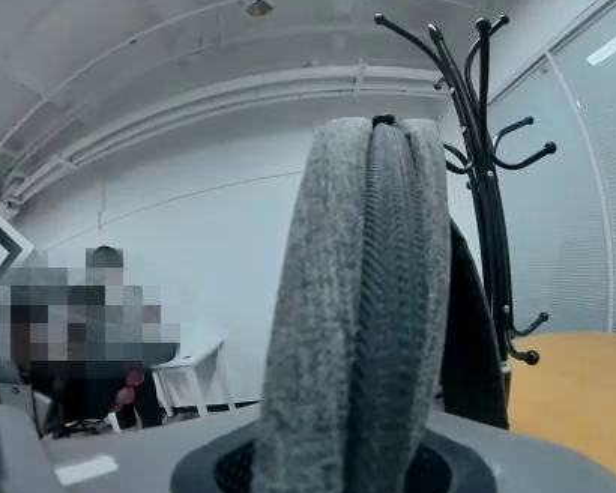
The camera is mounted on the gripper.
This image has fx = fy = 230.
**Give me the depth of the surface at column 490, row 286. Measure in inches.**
about 12.5 inches

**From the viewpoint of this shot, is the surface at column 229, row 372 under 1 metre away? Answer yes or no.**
no

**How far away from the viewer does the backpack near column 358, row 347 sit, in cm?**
about 5.7 centimetres

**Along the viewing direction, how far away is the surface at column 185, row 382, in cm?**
about 188.4 centimetres

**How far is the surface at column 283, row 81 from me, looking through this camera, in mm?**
about 1664 millimetres

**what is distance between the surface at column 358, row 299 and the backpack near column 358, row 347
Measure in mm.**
about 14 millimetres

